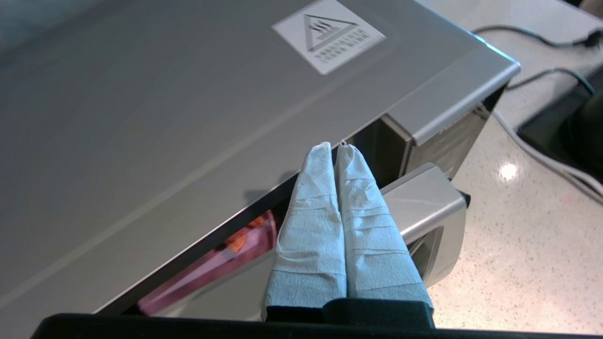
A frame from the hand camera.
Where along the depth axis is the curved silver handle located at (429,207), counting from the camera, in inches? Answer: 6 in
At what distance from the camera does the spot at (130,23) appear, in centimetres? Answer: 31 cm
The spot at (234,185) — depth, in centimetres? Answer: 19 cm
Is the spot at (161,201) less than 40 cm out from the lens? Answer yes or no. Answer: yes
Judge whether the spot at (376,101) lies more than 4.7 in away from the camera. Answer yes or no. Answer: yes
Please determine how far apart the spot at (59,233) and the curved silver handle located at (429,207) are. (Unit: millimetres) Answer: 226 mm
